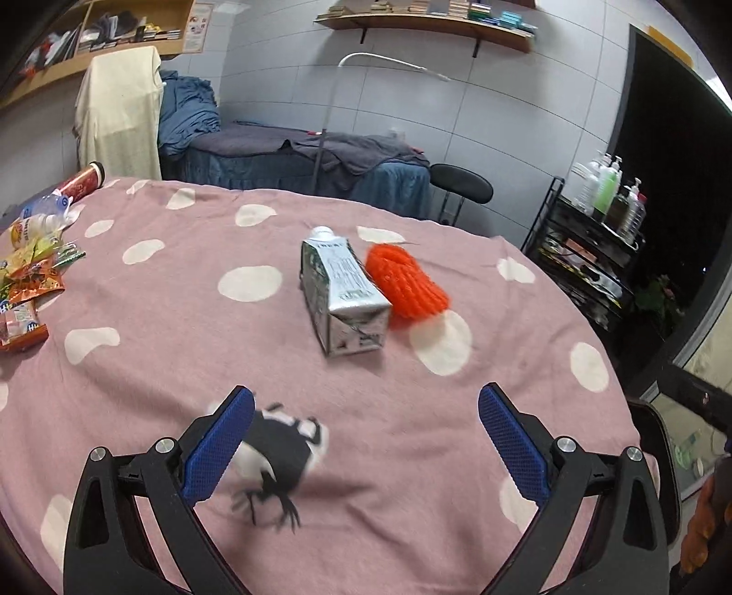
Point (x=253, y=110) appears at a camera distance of 1766 mm.
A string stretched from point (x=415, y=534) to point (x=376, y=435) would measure 74 mm.
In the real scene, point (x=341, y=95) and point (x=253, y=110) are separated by 934 mm, point to point.
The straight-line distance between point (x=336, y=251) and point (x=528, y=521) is 270 mm.
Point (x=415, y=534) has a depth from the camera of 109 mm.
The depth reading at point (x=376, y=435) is 172 mm.
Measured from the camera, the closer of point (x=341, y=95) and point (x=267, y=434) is point (x=267, y=434).
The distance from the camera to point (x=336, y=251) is 245 mm.
